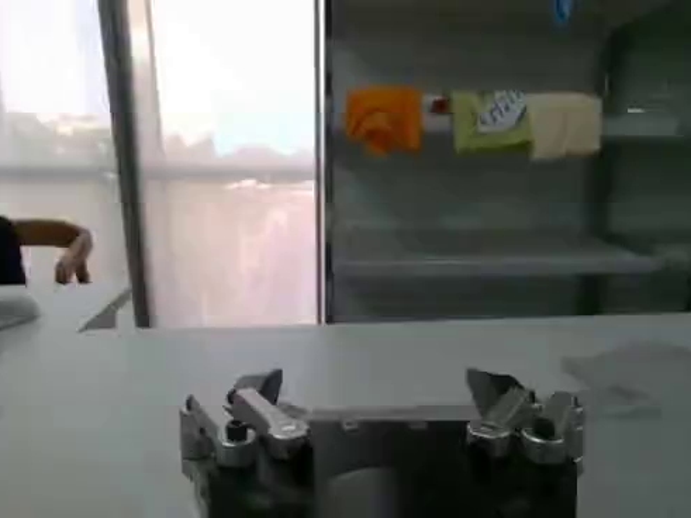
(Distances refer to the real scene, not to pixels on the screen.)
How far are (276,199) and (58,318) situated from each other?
1.108m

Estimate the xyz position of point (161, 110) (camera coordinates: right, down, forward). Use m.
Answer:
(-0.648, -0.522, 1.636)

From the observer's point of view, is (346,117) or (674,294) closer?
(346,117)

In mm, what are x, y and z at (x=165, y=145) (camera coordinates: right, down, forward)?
(-645, -405, 1665)

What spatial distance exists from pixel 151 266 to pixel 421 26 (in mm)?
1271

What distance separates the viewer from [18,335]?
0.600 meters

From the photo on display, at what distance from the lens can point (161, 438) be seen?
1.313ft

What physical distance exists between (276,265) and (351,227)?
0.389 m

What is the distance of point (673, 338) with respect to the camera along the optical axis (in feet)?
2.009

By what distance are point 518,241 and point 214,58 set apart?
117.7 centimetres

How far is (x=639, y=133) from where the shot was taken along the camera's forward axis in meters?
1.175

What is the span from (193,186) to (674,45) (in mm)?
1563

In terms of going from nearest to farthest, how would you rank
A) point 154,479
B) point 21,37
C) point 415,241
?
point 154,479 → point 415,241 → point 21,37

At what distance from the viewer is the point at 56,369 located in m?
0.514

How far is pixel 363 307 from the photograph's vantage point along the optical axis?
1.579 metres

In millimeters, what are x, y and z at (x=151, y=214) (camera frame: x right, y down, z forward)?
(-719, -164, 1722)

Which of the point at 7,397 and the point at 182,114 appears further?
the point at 182,114

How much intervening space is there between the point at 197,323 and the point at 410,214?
0.936 m

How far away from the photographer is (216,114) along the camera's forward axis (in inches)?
64.60

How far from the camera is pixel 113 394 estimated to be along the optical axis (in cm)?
46.7

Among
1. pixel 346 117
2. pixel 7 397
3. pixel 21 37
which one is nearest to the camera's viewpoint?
pixel 7 397

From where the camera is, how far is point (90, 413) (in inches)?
17.09

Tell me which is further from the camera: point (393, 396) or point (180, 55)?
point (180, 55)
